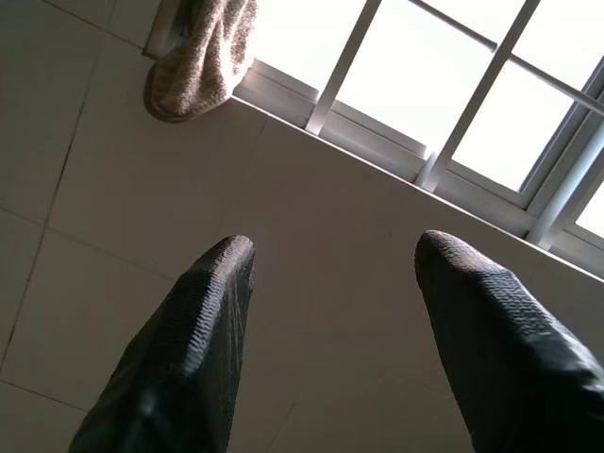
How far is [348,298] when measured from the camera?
18.78 inches

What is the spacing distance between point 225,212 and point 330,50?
248mm

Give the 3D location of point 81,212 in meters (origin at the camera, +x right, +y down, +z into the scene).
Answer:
(-0.260, -0.008, 0.452)

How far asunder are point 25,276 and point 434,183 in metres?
0.53

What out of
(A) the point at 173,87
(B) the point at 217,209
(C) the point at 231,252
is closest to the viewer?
(C) the point at 231,252

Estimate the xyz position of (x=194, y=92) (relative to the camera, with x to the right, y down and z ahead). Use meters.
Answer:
(-0.104, -0.126, 0.375)

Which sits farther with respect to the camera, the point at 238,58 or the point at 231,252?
the point at 238,58

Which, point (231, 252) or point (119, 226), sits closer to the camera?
point (231, 252)

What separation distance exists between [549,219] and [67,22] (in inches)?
24.67

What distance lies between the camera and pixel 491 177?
53.8cm

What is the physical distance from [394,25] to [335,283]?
330 millimetres

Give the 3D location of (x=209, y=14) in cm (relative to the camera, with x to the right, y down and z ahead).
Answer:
(-8.7, -19.6, 36.5)

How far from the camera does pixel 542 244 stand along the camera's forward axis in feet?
1.70

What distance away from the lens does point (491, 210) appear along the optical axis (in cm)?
53.4

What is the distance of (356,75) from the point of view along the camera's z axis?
49.7 cm

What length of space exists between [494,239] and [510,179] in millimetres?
130

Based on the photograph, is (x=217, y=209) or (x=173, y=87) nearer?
(x=173, y=87)

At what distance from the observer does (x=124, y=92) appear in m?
0.41

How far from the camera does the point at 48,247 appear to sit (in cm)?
46.5

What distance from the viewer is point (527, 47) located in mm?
491

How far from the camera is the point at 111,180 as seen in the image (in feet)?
1.44

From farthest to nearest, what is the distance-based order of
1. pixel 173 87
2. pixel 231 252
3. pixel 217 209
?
pixel 217 209
pixel 173 87
pixel 231 252

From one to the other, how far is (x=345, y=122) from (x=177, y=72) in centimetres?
22.1
